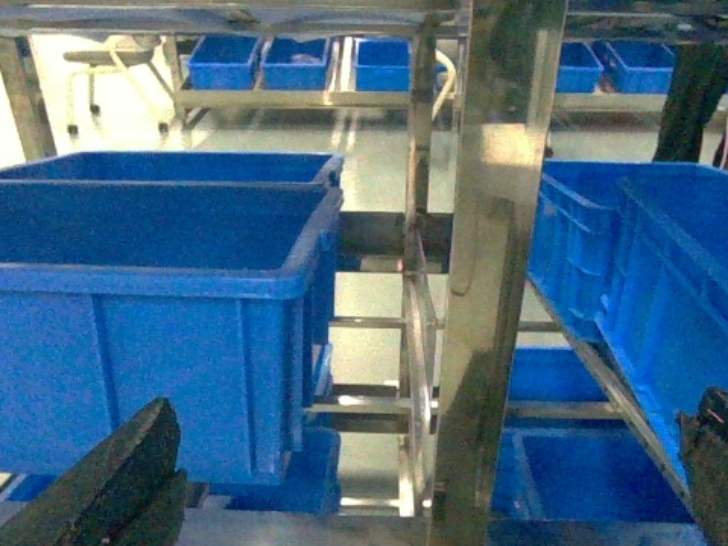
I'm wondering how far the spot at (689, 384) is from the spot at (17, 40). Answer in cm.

104.9

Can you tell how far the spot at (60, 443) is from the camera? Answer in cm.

45.5

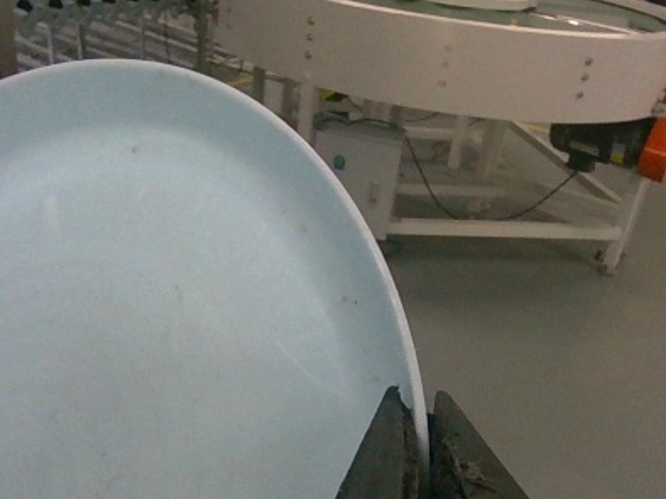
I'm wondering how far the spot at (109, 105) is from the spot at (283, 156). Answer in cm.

4.6

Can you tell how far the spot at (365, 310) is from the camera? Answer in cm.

11.4

